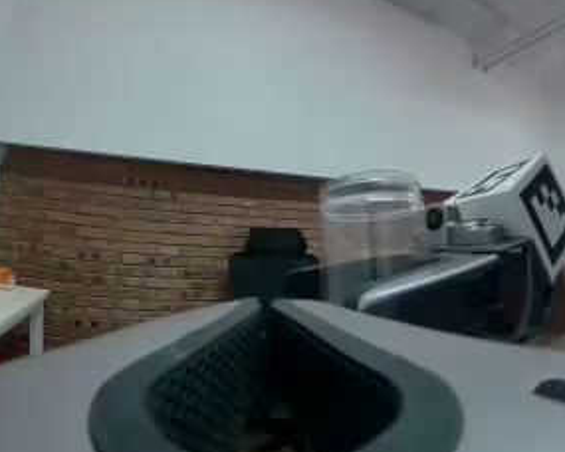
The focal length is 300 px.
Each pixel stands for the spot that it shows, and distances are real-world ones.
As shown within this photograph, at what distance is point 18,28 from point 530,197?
1978mm

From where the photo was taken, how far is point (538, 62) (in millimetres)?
2657

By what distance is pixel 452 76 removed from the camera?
2294 mm

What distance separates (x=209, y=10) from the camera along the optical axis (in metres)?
1.42

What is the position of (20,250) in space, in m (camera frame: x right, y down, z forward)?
(-1.291, 0.185, 1.217)

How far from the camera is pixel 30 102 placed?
108.5 centimetres

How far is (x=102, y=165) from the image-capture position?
4.495 ft

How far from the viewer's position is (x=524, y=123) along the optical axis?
285.1cm

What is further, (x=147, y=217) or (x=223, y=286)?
(x=223, y=286)

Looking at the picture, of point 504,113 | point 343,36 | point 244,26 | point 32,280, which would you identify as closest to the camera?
point 32,280

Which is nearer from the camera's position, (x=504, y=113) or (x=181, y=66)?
(x=181, y=66)

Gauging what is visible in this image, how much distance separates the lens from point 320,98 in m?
1.72

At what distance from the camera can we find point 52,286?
1.29 m

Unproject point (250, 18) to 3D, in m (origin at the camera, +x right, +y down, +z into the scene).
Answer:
(-0.185, -1.251, 1.529)

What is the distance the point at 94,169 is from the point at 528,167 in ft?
5.44

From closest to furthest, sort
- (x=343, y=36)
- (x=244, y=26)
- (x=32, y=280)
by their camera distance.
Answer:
1. (x=32, y=280)
2. (x=244, y=26)
3. (x=343, y=36)

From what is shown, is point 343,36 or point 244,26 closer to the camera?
point 244,26

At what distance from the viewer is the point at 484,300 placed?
140 millimetres

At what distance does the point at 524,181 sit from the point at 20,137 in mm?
1705

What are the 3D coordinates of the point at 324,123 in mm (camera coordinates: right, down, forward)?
(259, -613, 1731)

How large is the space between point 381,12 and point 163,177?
211.0 centimetres

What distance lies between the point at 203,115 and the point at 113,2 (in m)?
0.85

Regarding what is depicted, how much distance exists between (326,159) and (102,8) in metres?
1.56
